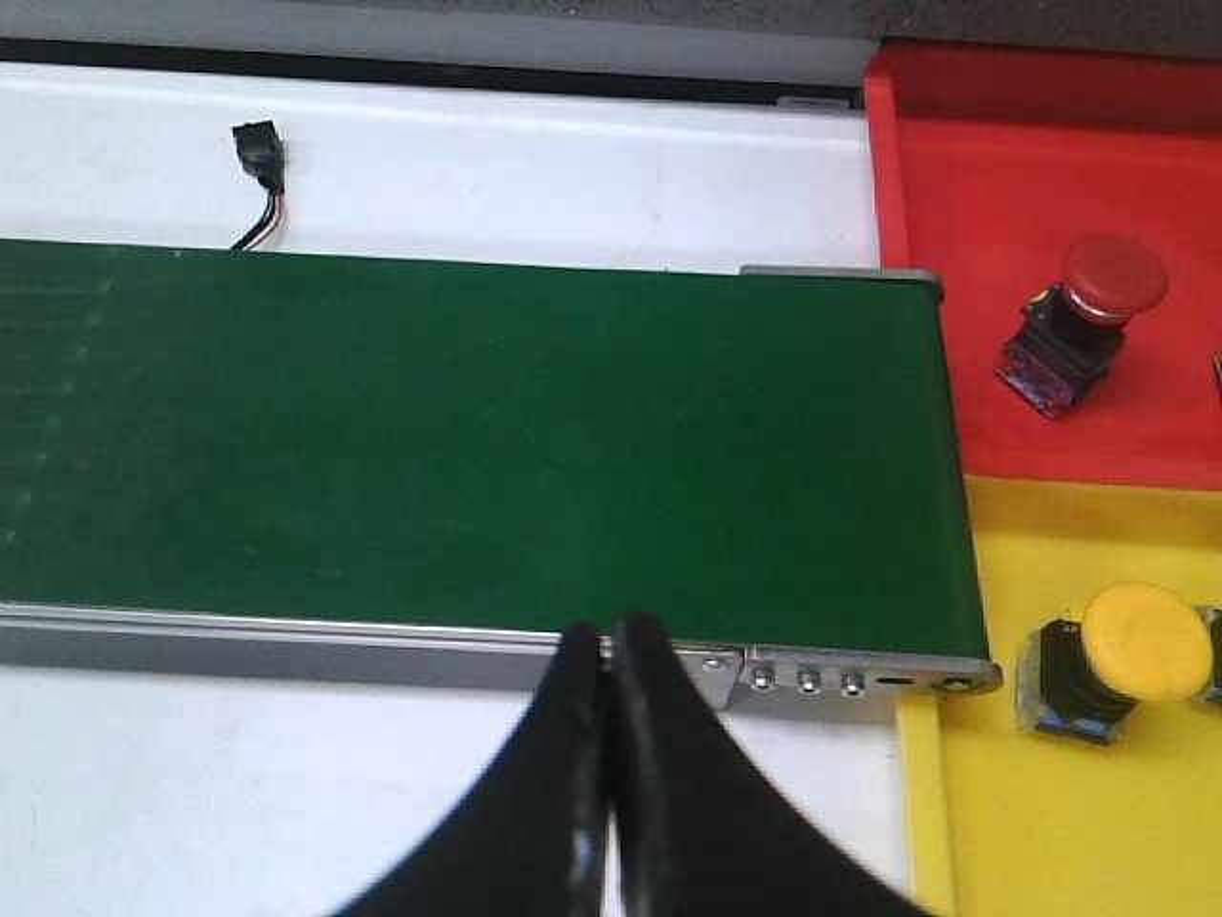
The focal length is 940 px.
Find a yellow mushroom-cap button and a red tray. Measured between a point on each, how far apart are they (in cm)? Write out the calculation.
Yellow mushroom-cap button: at (1148, 648), depth ≈ 28.5 cm
Red tray: at (1012, 153), depth ≈ 49.1 cm
Gap in the image plane ≈ 21.5 cm
Depth gap = 49.1 − 28.5 = 20.6 cm
Total distance = √(gap in the image plane² + depth gap²) = √(21.5² + 20.6²) = 29.8 cm
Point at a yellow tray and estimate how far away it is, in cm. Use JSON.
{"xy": [1051, 826], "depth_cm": 33.0}
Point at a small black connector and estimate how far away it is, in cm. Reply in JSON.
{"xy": [260, 151], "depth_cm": 47.5}
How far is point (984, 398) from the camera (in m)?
0.417
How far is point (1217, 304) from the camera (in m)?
0.442
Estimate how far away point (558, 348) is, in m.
0.351
